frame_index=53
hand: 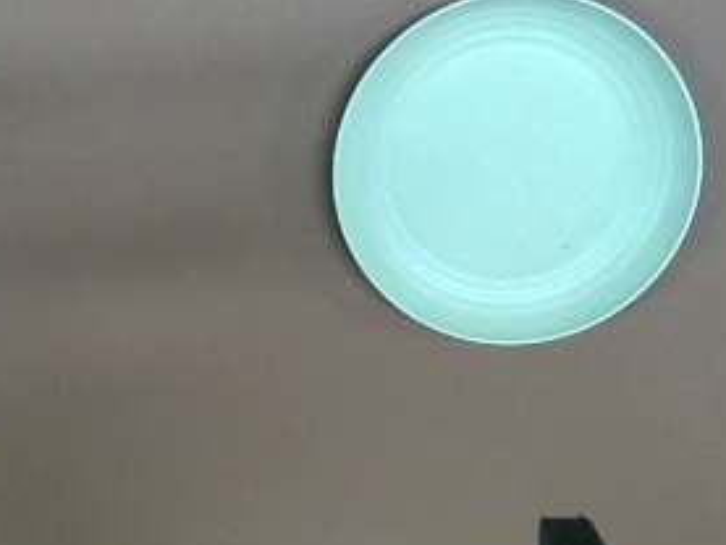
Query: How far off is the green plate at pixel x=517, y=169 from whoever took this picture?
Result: The camera is 64.1 cm from the green plate at pixel x=517, y=169.
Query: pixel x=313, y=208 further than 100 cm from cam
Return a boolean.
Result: False
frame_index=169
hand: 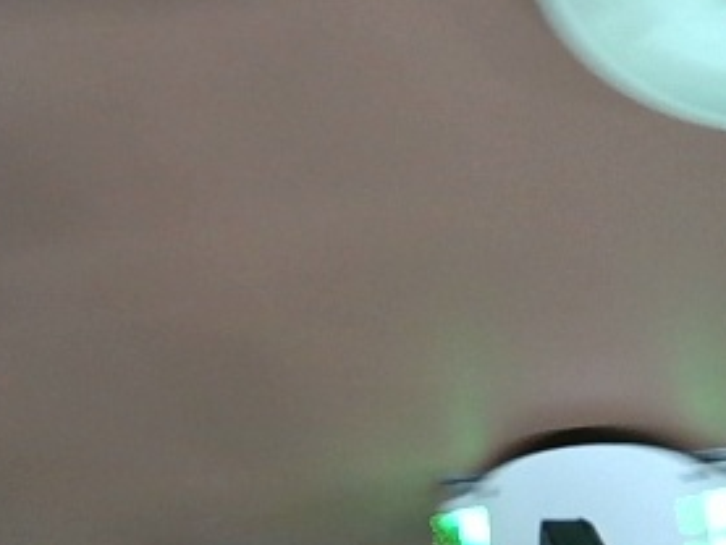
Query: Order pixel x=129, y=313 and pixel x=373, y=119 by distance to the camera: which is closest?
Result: Going with pixel x=373, y=119.
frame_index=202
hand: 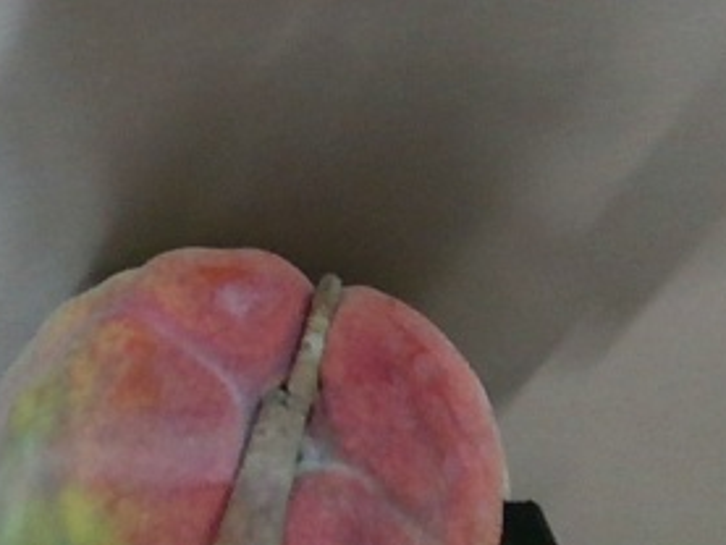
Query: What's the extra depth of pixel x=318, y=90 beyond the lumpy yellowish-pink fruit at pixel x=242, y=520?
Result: About 3.1 cm.
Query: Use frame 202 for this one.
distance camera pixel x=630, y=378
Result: About 18.2 cm.
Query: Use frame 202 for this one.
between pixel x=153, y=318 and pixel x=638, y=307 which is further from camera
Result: Pixel x=638, y=307 is farther.
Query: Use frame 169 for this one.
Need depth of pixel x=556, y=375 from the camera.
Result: It's about 57.3 cm away.
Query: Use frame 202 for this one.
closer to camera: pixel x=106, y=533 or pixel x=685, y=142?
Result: Pixel x=106, y=533 is nearer the lens.
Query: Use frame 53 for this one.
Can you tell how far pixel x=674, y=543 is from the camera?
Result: It's roughly 74.8 cm from the lens.
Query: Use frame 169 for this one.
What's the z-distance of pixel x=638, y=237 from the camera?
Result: 47.8 cm, roughly.
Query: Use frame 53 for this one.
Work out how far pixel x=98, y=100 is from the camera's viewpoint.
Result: Approximately 62.5 cm.
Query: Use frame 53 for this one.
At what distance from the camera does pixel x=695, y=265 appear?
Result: I'd estimate 67.3 cm.
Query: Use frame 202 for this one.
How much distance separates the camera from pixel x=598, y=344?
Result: Somewhere near 17.8 cm.
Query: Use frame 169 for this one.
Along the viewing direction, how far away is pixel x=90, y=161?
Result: The camera is 44.9 cm from pixel x=90, y=161.
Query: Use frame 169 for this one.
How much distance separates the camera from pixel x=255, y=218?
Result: About 47.7 cm from the camera.
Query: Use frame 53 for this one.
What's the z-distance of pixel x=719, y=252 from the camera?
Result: Approximately 67.0 cm.
